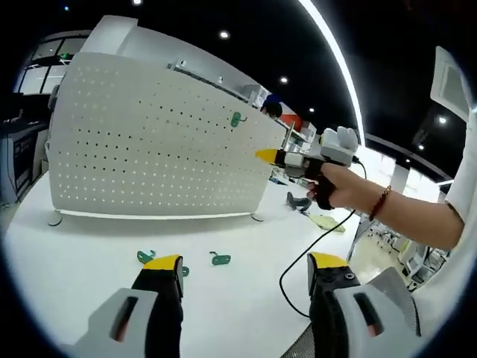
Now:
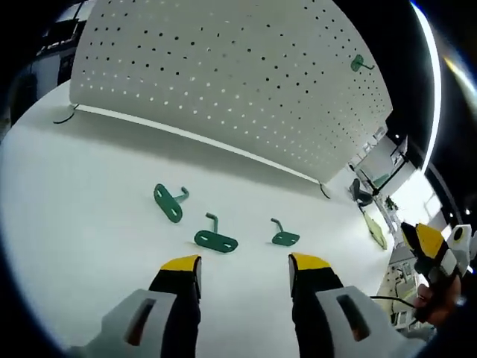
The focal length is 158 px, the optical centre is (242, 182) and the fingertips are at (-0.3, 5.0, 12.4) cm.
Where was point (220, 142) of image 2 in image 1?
[165, 216]
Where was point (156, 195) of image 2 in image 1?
[138, 257]
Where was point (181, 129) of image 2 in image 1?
[138, 215]
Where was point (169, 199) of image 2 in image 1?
[147, 257]
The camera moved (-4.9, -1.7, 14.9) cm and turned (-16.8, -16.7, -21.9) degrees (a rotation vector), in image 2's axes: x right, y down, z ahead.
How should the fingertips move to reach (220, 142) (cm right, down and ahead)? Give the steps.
In image 1: (165, 216)
Lens distortion: small
With the camera's turn undone = (165, 216) rotated by (16.8, 16.7, 21.9) degrees = (217, 149)
Disparity in y = 149 - 142 = 7 px, too small to triangulate
Depth ~ 29.4 cm
Right of the camera ~ -4.2 cm
Down from the camera ~ -7.6 cm
From the fingertips = (right, down, depth) - fingertips = (-4.2, -7.6, 29.4) - (-0.3, 5.0, 12.4) = (-3.9, -12.6, 17.0) cm
Between the fingers? no
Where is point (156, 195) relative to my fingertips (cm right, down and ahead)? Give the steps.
In image 1: (138, 257)
Lens distortion: too large to triangulate
Depth ~ 14.9 cm
Right of the camera ~ -9.1 cm
Down from the camera ~ 1.3 cm
From the fingertips = (right, down, depth) - fingertips = (-9.1, 1.3, 14.9) - (-0.3, 5.0, 12.4) = (-8.8, -3.7, 2.5) cm
Between the fingers? no
